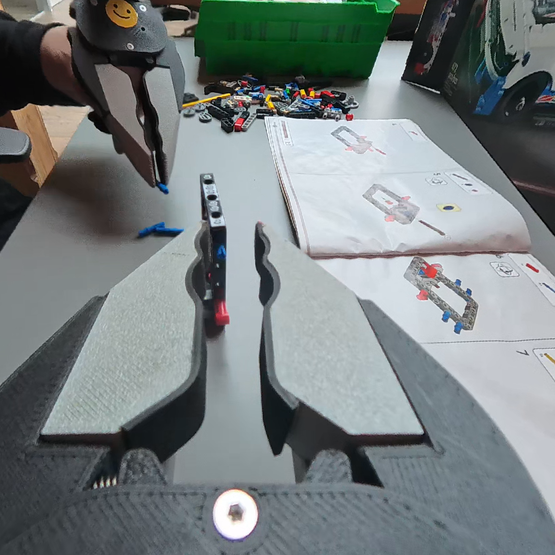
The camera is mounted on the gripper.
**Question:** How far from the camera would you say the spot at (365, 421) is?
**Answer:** 70 mm

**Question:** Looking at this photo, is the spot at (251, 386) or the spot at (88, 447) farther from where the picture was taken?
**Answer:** the spot at (251, 386)

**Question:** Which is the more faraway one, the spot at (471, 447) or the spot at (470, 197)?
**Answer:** the spot at (470, 197)

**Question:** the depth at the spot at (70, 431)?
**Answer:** 61 mm

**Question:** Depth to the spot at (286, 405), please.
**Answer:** 71 mm

